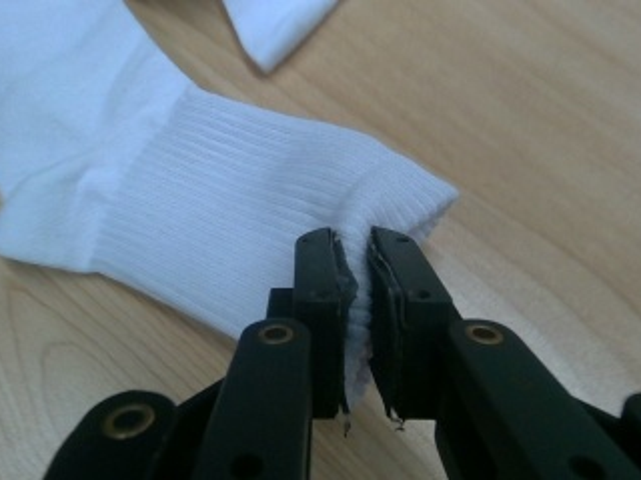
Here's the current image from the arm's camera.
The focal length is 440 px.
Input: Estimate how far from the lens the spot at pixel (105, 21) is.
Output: 190 mm.
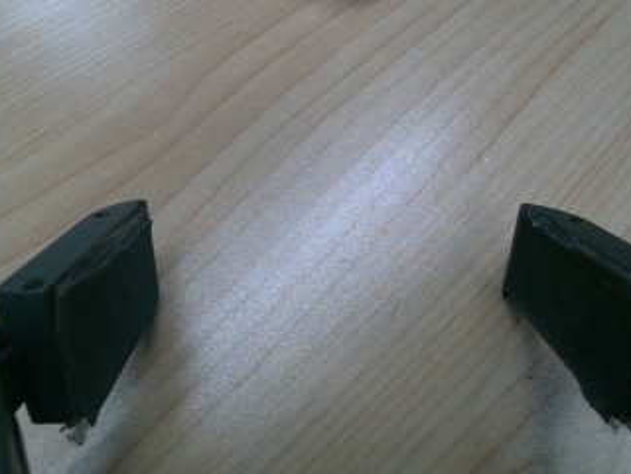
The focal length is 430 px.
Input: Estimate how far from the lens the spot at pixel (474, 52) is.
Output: 135 mm.
